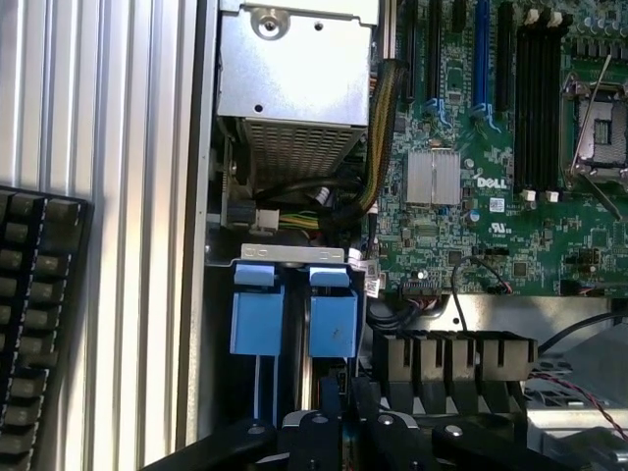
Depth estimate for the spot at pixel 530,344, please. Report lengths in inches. Approximately 9.5 inches.
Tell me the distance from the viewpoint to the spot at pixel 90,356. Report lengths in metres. Somewhere near 0.303 metres.
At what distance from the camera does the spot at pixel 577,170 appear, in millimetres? It's about 321 millimetres away.
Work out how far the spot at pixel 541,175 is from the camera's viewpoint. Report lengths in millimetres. It's about 315 millimetres away.
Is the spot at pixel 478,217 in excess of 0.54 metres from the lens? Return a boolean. false
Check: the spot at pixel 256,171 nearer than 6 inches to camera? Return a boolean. false
